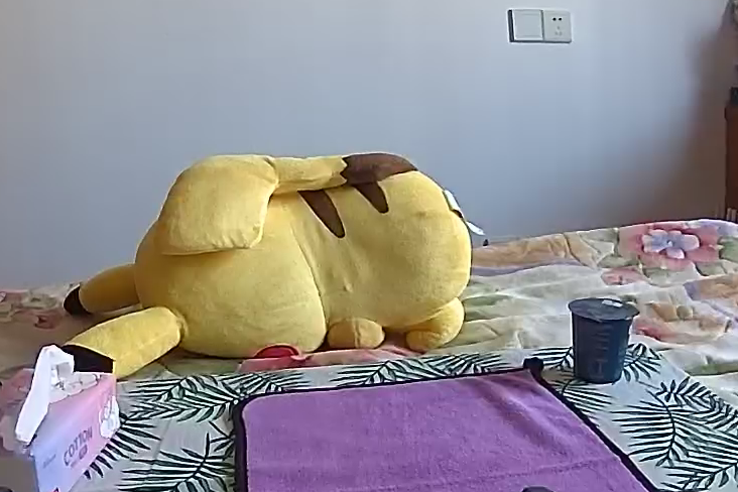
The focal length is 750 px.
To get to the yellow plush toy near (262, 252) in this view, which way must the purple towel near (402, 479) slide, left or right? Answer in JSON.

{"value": "left"}

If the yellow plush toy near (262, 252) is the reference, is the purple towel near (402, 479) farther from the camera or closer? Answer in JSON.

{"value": "closer"}

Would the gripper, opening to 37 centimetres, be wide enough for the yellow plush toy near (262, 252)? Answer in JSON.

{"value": true}

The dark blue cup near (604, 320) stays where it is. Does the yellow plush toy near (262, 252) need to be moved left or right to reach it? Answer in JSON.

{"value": "right"}

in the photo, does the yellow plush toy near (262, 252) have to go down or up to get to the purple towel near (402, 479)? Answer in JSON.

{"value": "down"}

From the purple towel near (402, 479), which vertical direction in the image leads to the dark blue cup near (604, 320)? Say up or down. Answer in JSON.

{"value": "up"}

